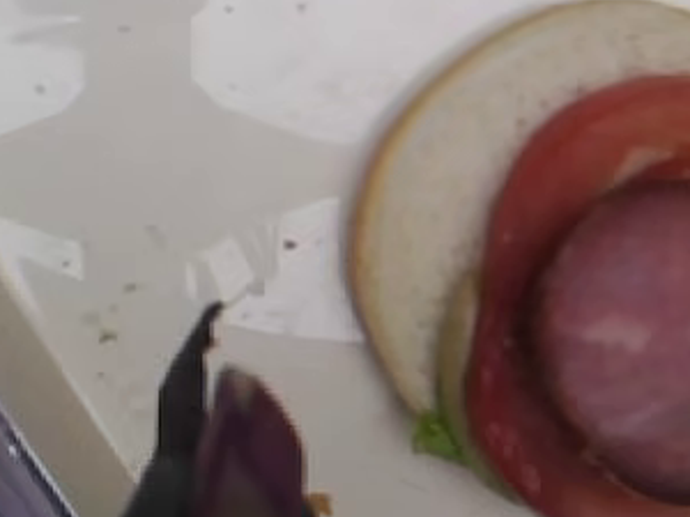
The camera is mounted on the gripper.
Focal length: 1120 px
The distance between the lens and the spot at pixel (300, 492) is 4.2 inches.
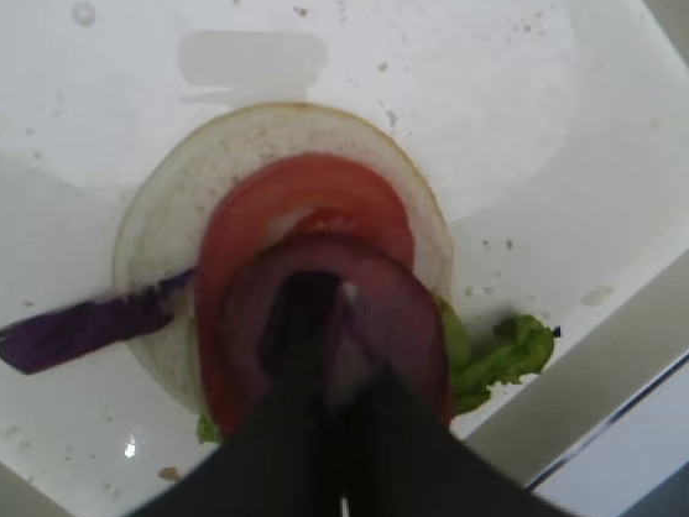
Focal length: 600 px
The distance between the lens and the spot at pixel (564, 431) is 7.5 inches.
